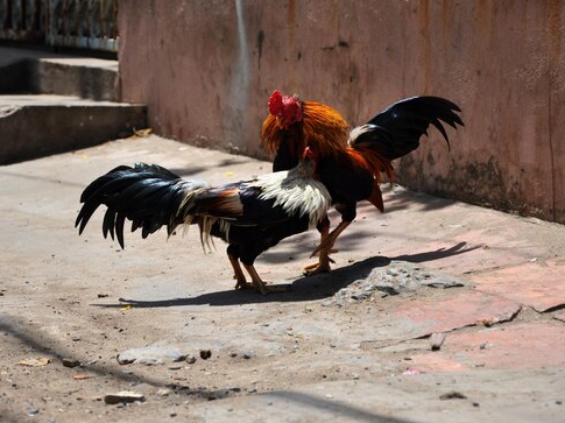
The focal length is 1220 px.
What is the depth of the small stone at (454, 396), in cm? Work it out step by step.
Edges: (439, 397), (466, 397)
True size ≈ 10.0 cm
Apparent size = 466 - 439 = 27 px
Depth = focal length × true size / apparent size = 1220 × 10.0 / 27 = 451.9 cm
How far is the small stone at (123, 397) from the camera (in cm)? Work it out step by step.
Edges: (102, 399), (144, 395)
True size ≈ 16.4 cm
Apparent size = √((144 - 102)² + (399 - 395)²) = 42 px
Depth = focal length × true size / apparent size = 1220 × 16.4 / 42 = 476.4 cm
